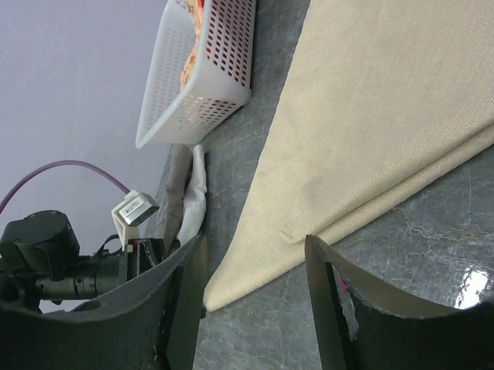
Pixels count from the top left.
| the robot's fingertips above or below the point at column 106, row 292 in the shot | above |
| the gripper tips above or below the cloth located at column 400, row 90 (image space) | below |
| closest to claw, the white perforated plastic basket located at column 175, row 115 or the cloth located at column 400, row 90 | the cloth |
